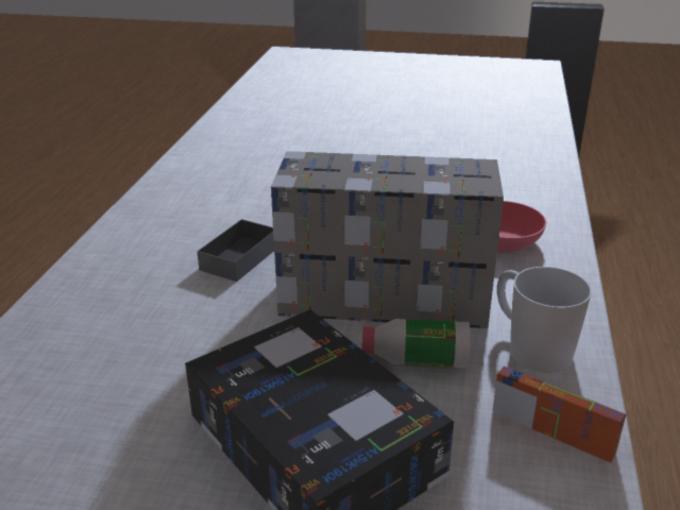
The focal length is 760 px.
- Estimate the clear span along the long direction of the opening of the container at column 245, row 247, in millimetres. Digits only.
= 97
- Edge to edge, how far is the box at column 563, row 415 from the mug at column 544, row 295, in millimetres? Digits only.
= 66
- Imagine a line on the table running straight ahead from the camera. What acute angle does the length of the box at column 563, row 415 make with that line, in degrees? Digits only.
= 55
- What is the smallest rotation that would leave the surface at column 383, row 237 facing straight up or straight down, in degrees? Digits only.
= 90
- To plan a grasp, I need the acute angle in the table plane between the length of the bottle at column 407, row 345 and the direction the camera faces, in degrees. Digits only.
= 85
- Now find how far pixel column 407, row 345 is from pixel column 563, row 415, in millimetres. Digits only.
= 172
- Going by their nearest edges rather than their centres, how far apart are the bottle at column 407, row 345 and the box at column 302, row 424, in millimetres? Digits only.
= 36
